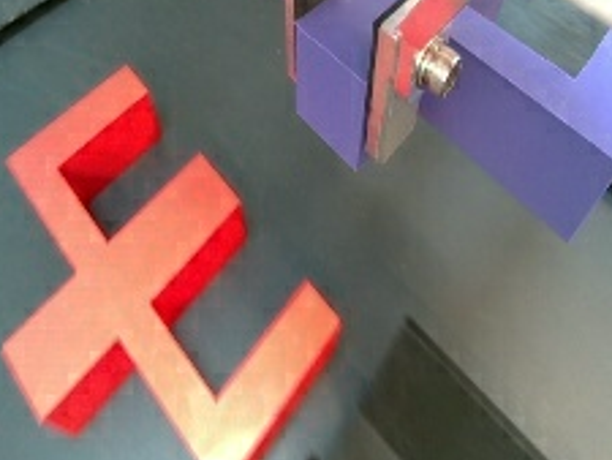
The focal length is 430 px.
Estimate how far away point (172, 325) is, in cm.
20.6
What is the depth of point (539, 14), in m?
0.262
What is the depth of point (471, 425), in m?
0.167
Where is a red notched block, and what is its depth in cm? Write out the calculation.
Location: (112, 319)
Opposite edges: (12, 158), (258, 452)
Apparent size = sqrt((258 - 12)**2 + (452 - 158)**2) = 383 px
Real size ~ 15.5 cm
Depth = focal length * real size / apparent size = 430 * 15.5 / 383 = 17.4 cm
